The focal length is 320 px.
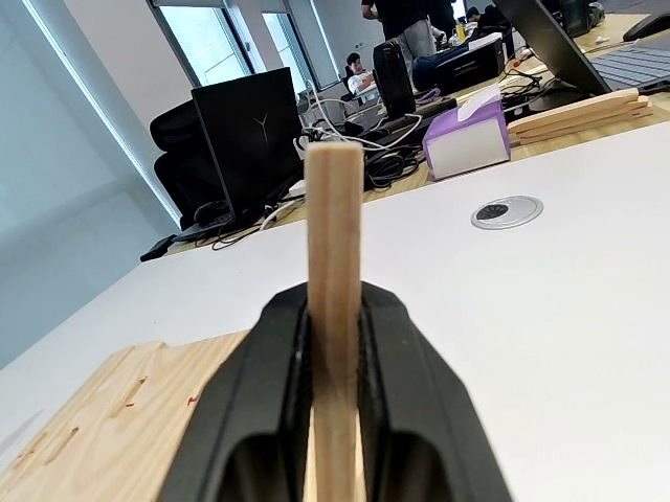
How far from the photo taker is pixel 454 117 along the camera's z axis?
0.432 m

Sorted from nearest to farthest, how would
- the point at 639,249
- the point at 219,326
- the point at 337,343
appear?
the point at 337,343
the point at 639,249
the point at 219,326

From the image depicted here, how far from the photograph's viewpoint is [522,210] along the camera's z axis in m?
0.284

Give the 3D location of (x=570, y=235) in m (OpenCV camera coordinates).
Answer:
(0.173, -0.025, 0.234)

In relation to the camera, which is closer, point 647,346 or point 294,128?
point 647,346

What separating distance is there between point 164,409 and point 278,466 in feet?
0.681

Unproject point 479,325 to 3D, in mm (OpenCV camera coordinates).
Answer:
(92, 35, 201)

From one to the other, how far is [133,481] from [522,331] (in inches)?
9.39

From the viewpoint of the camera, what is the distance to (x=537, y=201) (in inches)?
11.29

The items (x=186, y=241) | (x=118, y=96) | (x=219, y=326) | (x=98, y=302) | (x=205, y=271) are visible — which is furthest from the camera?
(x=118, y=96)

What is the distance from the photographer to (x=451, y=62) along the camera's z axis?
1028mm

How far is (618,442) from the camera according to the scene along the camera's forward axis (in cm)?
12.6

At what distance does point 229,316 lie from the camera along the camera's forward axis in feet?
1.142

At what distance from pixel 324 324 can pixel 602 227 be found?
9.74 inches

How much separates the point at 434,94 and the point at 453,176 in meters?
0.812

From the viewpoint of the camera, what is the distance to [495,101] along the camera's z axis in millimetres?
405

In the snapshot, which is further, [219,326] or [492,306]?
[219,326]

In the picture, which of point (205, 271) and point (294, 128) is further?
point (294, 128)

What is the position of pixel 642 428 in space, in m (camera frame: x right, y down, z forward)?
(0.124, 0.064, 0.126)

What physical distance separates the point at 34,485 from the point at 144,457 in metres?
0.112

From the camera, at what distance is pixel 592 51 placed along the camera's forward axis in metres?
0.742

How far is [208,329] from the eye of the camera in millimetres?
343

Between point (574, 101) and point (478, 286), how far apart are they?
0.460 metres
